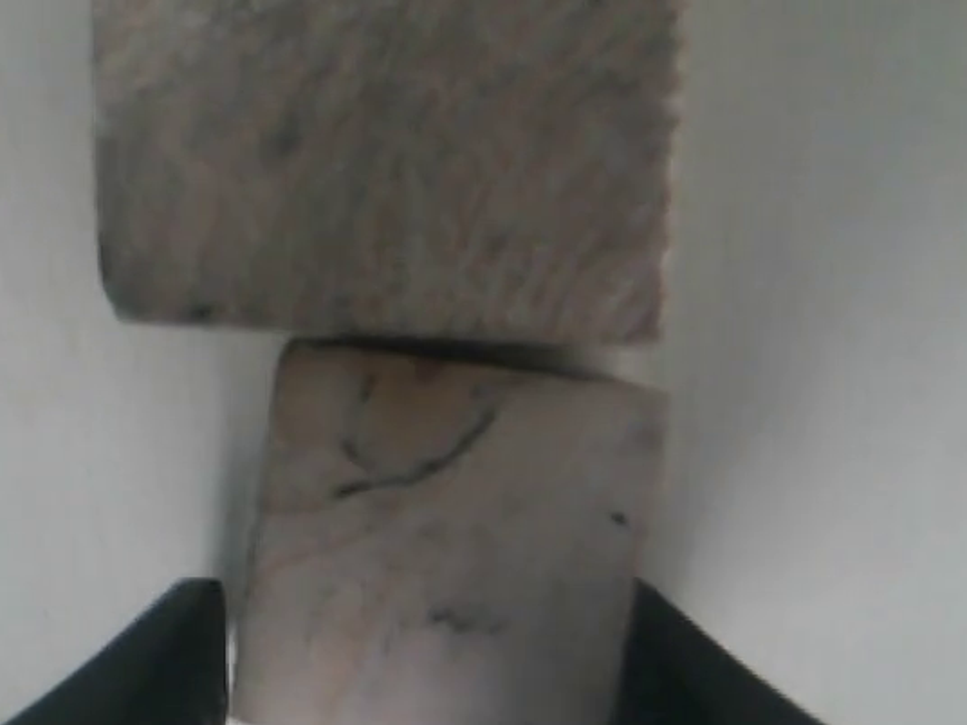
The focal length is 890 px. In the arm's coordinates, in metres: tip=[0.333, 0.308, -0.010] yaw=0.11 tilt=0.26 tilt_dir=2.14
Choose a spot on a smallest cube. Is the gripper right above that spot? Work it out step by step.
Smallest cube: pixel (448, 540)
Where the gripper would land: (404, 633)
Gap right in the image ≈ 0.007 m
Gap up in the image ≈ 0.022 m
Image right, in the arm's axes = (cos(yaw), sin(yaw)) = (cos(0.11), sin(0.11)) = (0.994, 0.110)
Image up, in the arm's axes = (-sin(yaw), cos(yaw)) = (-0.110, 0.994)
Move = gap right × image right + gap up × image up = 0.007 × (0.994, 0.110) + 0.022 × (-0.110, 0.994) = (0.005, 0.023) m
Target = tip + move = (0.333, 0.308) + (0.005, 0.023) = (0.338, 0.331) m
Length of the move = √(0.005² + 0.023²) = 0.024 m
Lined up (within 0.02 m)? 0.024 ≥ 0.02, so no
